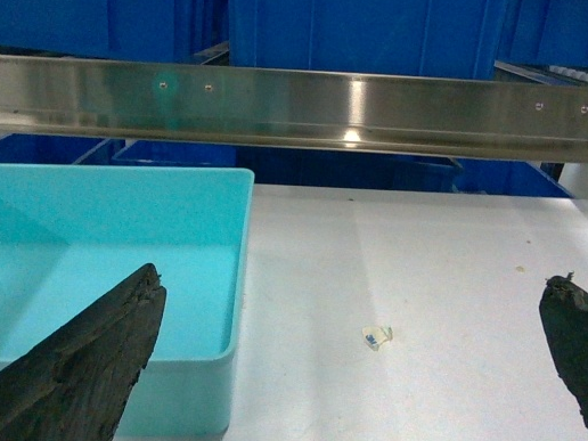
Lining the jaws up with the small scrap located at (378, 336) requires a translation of 2.1 in right and 10.9 in down.
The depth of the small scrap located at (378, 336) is 16.9 in.
